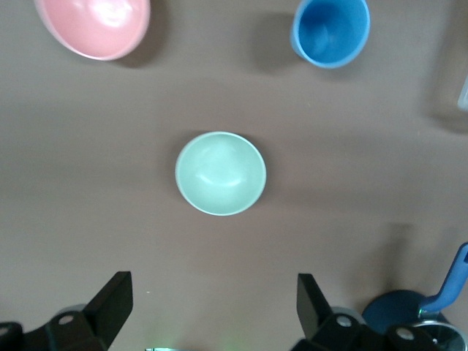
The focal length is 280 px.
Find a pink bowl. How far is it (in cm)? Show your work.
Pixel: (101, 29)
Edge pixels: (49, 30), (145, 30)
Size in the image = 145 - 49 = 96 px
Actual size ≈ 12.3 cm
Depth = focal length · actual size / size in the image = 280 · 12.3 / 96 = 35.9 cm
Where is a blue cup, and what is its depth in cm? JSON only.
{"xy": [330, 29], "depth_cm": 39.6}
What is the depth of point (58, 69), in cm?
42.7
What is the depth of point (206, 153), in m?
0.467
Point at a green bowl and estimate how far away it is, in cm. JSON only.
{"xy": [220, 167], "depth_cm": 48.0}
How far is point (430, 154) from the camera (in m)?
0.473
